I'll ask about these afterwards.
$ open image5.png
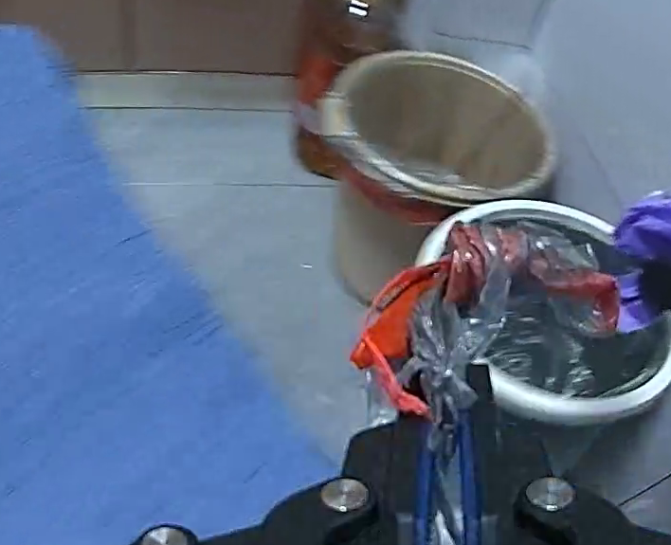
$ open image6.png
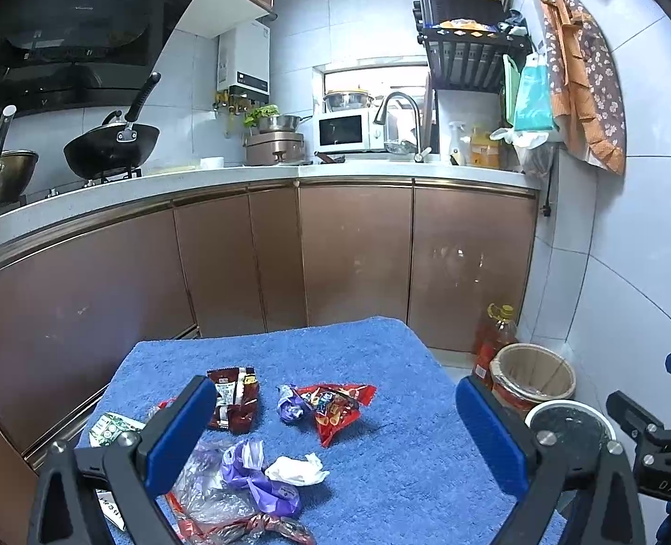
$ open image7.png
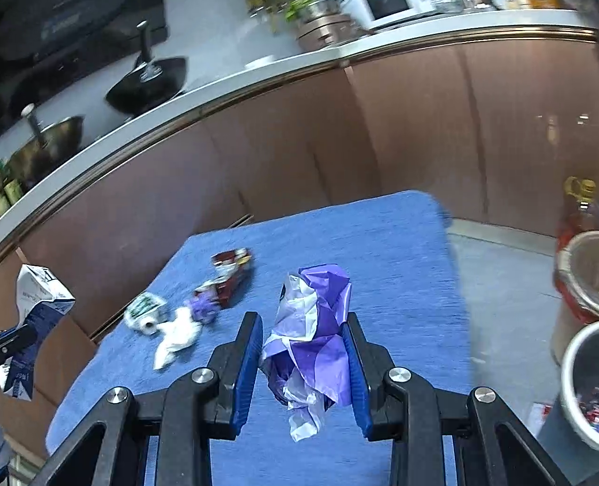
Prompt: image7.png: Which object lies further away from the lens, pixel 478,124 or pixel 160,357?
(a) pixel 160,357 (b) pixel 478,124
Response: b

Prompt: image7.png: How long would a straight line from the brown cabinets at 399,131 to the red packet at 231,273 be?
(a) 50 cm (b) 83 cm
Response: b

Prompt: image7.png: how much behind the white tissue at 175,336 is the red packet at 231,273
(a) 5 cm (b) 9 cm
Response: b

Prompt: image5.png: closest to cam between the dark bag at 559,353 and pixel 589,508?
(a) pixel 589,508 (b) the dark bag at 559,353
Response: a

